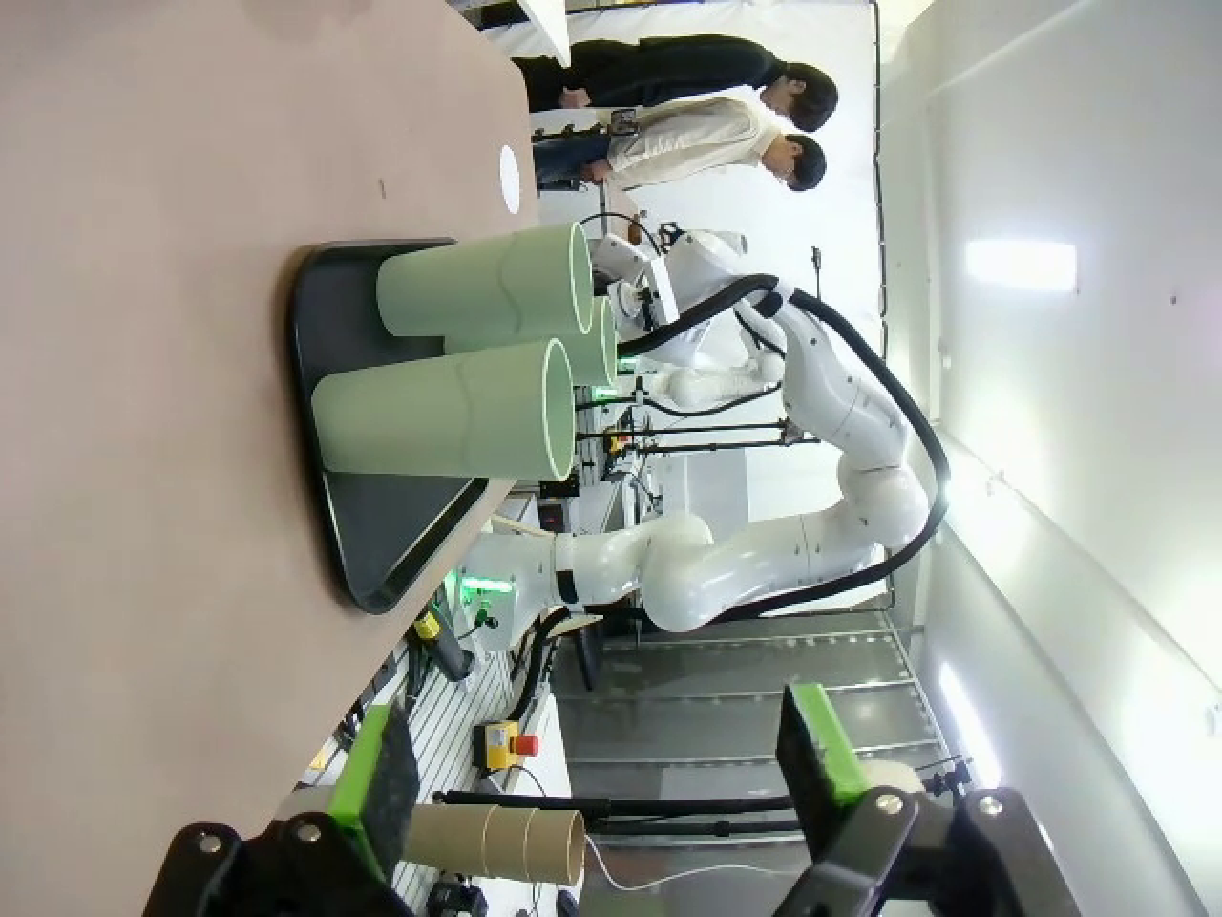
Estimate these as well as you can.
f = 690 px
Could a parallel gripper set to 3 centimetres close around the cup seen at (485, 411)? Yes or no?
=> no
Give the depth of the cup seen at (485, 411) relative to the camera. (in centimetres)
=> 37.8 centimetres
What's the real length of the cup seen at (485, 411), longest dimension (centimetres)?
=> 16.8 centimetres
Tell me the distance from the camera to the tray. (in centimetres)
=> 51.5 centimetres
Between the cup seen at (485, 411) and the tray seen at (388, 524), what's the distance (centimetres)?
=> 18.6 centimetres
